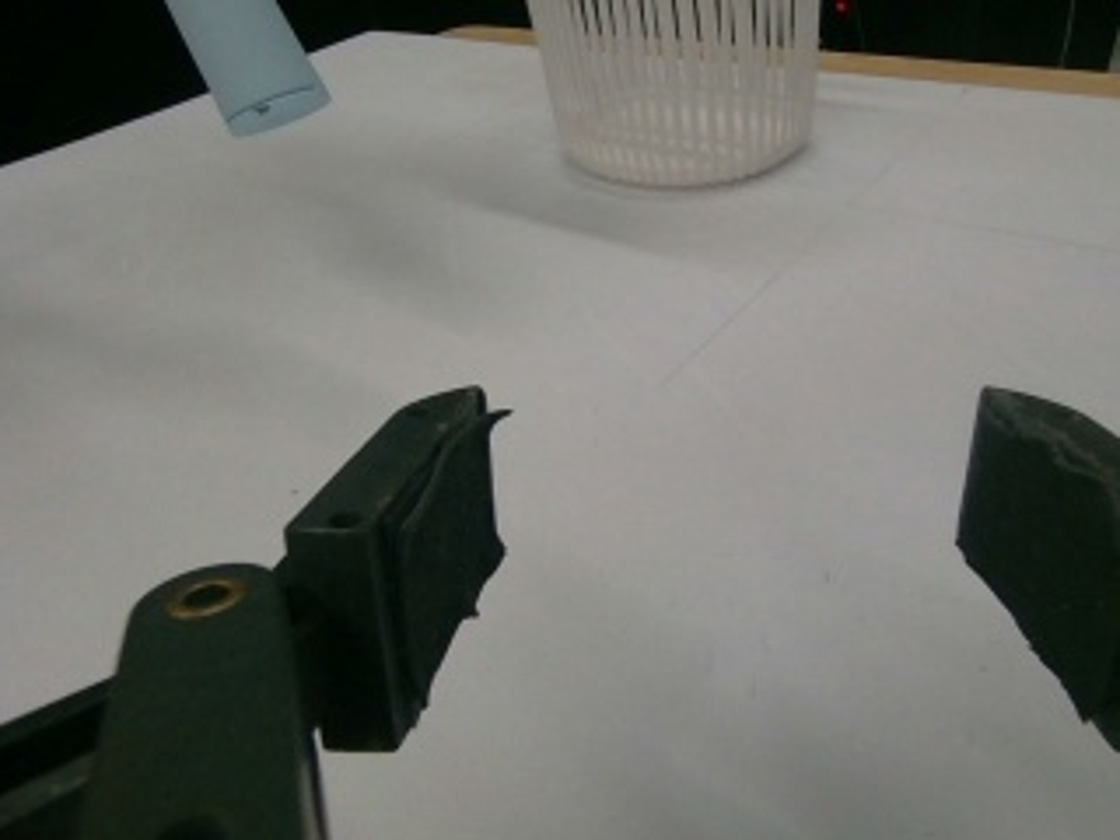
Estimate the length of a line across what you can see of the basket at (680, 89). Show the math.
Real size ≈ 11.7 cm
Opposite edges: (551, 94), (813, 94)
Size in pixels = 813 - 551 = 262 px
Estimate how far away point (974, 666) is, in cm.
15.5
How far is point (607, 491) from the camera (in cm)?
20.3
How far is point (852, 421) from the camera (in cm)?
21.4
